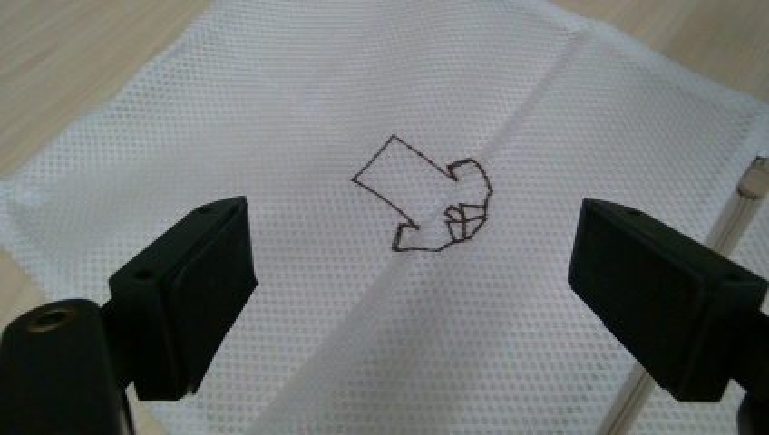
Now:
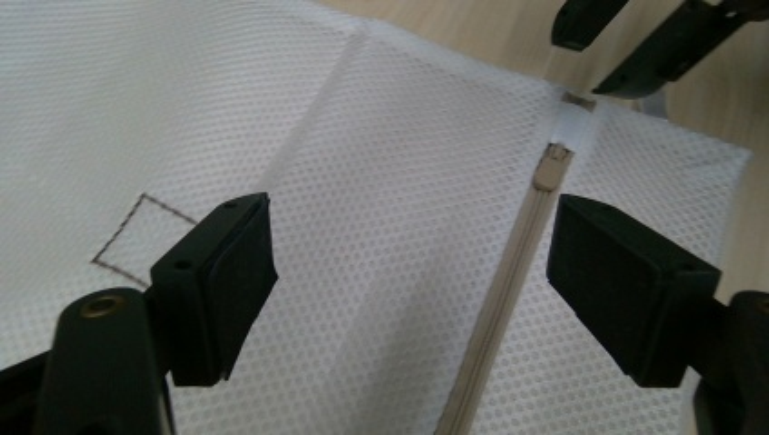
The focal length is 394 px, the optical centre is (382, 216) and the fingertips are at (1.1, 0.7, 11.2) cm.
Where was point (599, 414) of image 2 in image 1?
out of view
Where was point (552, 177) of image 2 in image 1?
[758, 186]
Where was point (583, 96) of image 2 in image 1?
out of view
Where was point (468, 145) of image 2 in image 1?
[678, 144]
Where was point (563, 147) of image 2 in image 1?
out of view
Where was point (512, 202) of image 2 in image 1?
[717, 200]
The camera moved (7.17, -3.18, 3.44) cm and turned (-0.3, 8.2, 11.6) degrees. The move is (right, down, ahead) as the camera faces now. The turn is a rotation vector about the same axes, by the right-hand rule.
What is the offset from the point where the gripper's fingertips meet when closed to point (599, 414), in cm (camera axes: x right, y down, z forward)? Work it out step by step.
Match in image 1: out of view, so can't triangulate
Depth: about 14.8 cm
Right of the camera = (x - centre x) * depth / focal length = (599 - 382) * 14.8 / 394 = 8.2 cm
Down from the camera = (y - centre y) * depth / focal length = (414 - 216) * 14.8 / 394 = 7.4 cm
From the fingertips = (right, down, depth) - fingertips = (8.2, 7.4, 14.8) - (1.1, 0.7, 11.2) = (7.1, 6.7, 3.6) cm
Between the fingers? no
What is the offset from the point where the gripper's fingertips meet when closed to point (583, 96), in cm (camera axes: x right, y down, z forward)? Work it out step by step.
Match in image 1: out of view, so can't triangulate
Depth: about 20.1 cm
Right of the camera = (x - centre x) * depth / focal length = (583 - 382) * 20.1 / 394 = 10.3 cm
Down from the camera = (y - centre y) * depth / focal length = (96 - 216) * 20.1 / 394 = -6.1 cm
From the fingertips = (right, down, depth) - fingertips = (10.3, -6.1, 20.1) - (1.1, 0.7, 11.2) = (9.2, -6.8, 8.9) cm
Between the fingers? no
